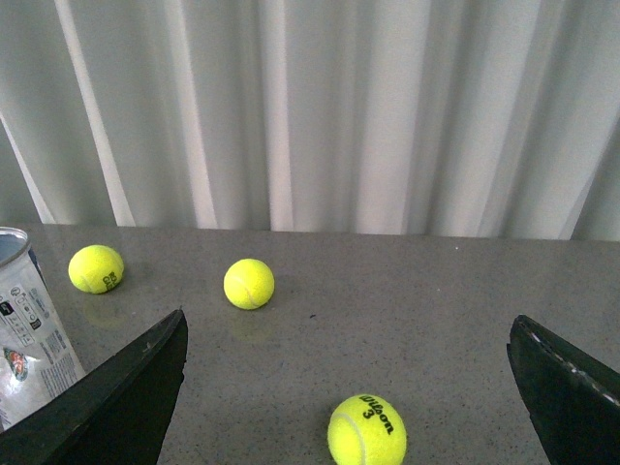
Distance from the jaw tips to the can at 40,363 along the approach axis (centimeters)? 12 cm
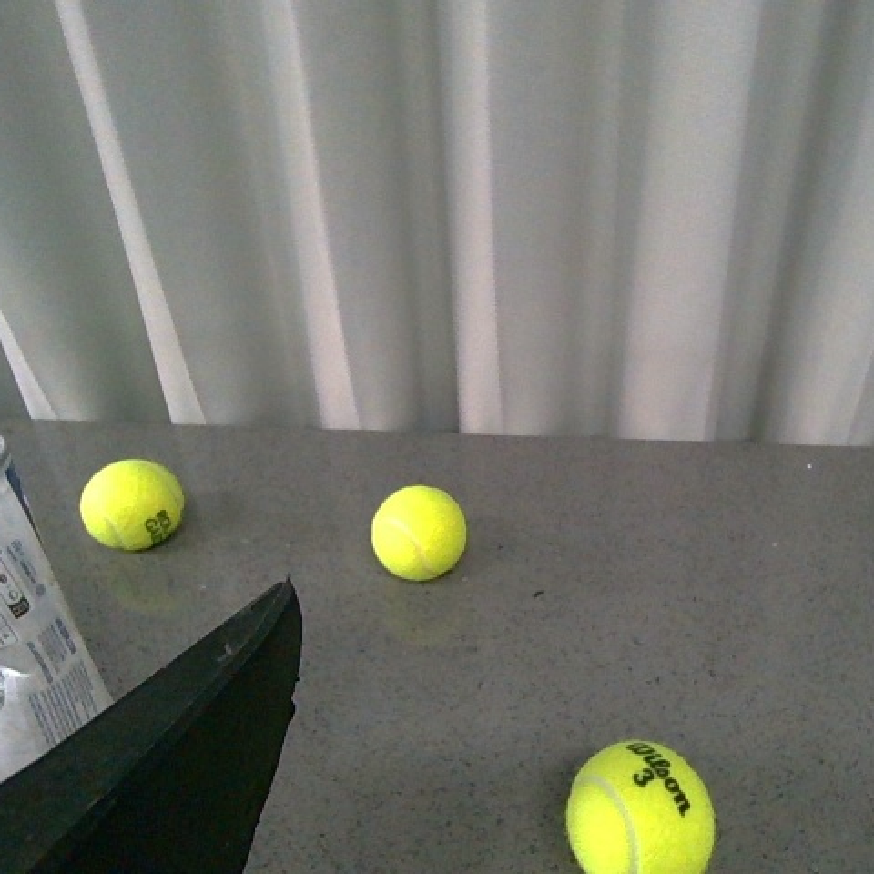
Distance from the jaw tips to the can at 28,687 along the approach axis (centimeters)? 12 cm
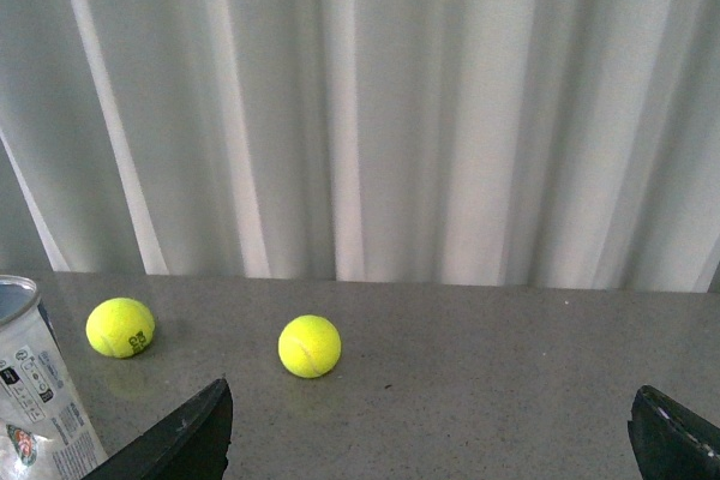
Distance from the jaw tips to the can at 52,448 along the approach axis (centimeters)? 12 cm
